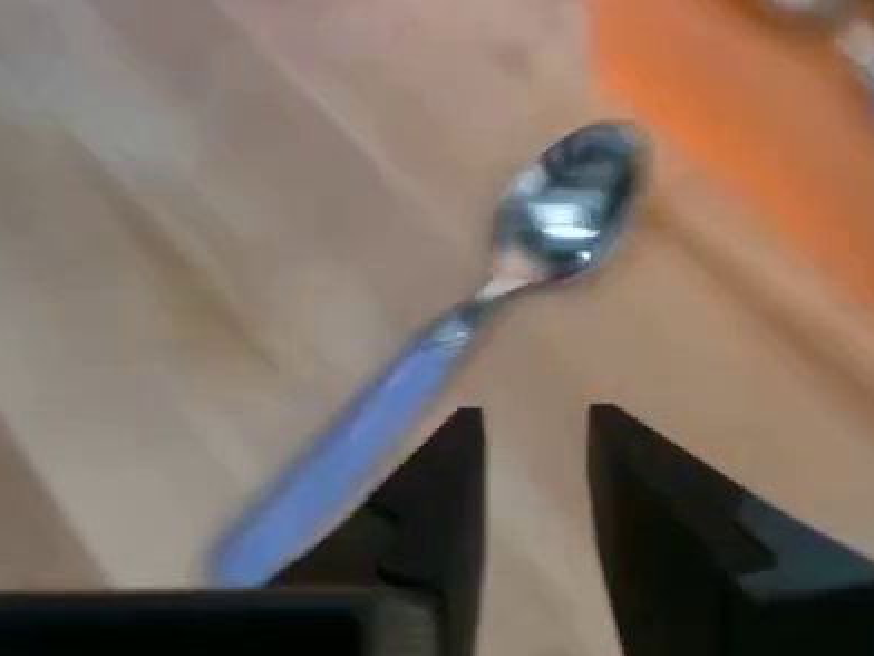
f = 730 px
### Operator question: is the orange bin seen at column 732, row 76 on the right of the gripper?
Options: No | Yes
Yes

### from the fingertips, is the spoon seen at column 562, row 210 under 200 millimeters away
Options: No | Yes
Yes

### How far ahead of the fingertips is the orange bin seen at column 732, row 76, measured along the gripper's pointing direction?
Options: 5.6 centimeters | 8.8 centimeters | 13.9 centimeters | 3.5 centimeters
13.9 centimeters

